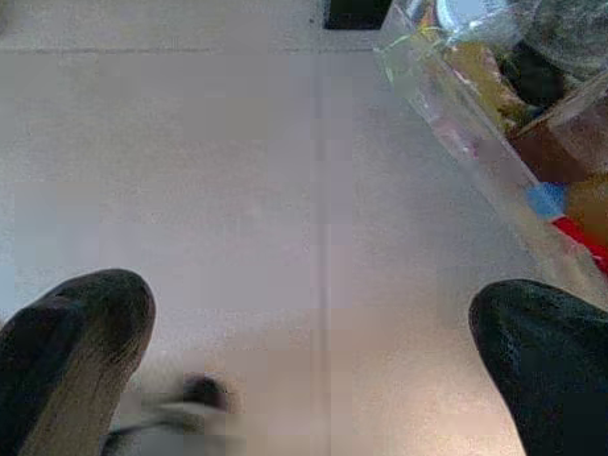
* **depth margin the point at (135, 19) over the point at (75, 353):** 0.567 m.
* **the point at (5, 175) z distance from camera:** 0.608 m.
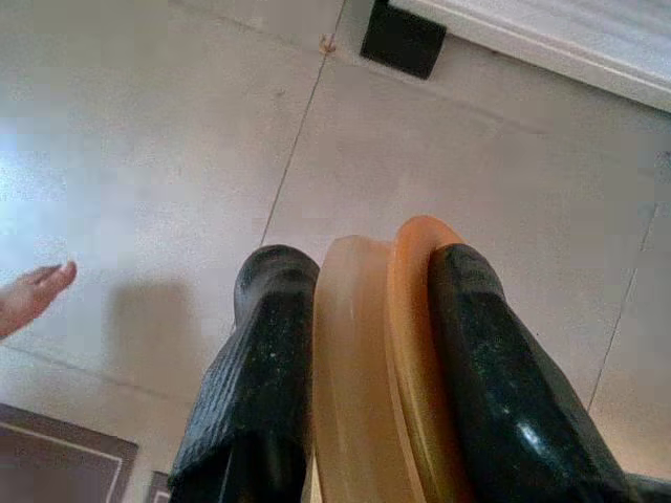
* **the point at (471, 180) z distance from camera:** 0.631 m.
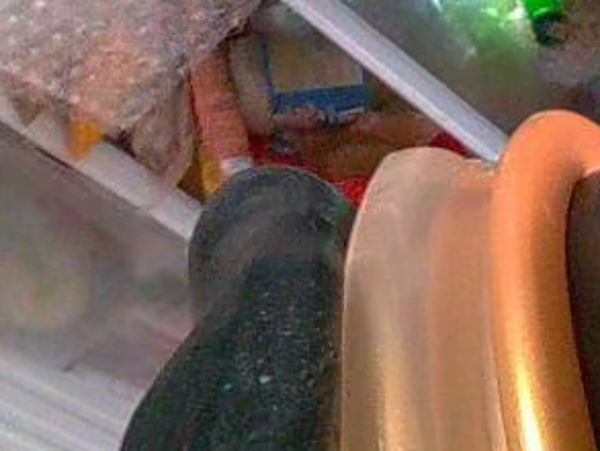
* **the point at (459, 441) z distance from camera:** 0.071 m.
